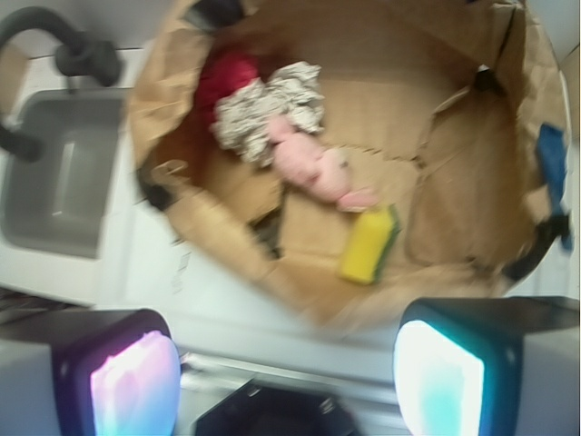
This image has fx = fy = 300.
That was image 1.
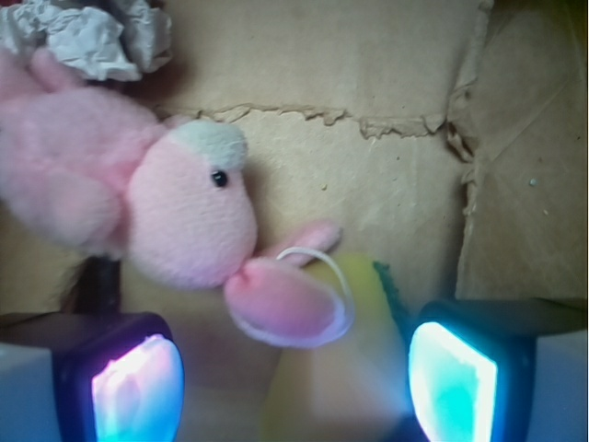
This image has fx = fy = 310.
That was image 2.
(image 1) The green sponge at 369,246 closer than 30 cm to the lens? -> Yes
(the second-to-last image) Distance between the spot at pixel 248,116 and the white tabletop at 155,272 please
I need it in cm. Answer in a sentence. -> Measured in 3D, the distance from the spot at pixel 248,116 to the white tabletop at 155,272 is 16.4 cm.
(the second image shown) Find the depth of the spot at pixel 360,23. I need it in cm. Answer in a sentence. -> Judging by eye, the spot at pixel 360,23 is 9.4 cm from the camera.
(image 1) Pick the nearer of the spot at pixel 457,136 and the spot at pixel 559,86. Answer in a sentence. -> Of the spot at pixel 457,136 and the spot at pixel 559,86, the camera is closer to the spot at pixel 559,86.
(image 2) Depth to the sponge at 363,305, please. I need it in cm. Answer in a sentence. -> The scene depth at the sponge at 363,305 is 9.1 cm.
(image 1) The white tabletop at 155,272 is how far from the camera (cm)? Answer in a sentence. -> Seen from the camera, the white tabletop at 155,272 lies at a depth of 27.4 cm.
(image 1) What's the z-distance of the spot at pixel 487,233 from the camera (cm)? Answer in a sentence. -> In camera coordinates, the spot at pixel 487,233 has a depth of 22.8 cm.
